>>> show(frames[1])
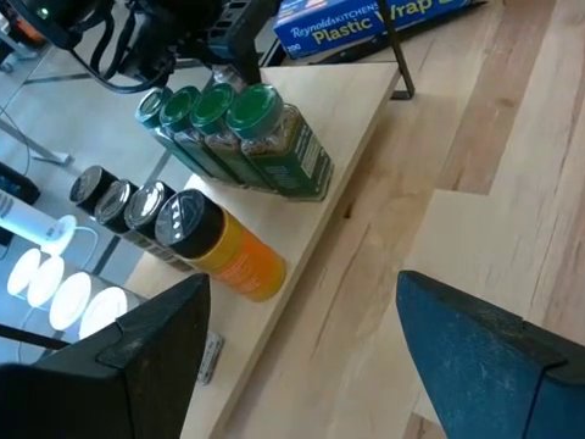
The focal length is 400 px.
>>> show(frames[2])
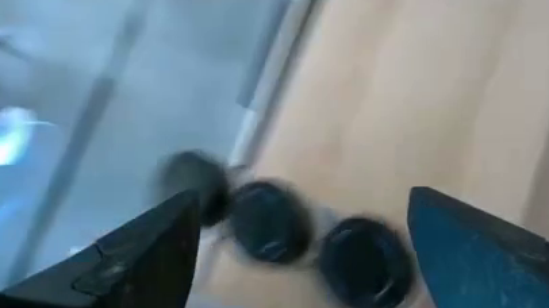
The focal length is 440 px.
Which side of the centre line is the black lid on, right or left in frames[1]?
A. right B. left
B

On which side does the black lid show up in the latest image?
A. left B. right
B

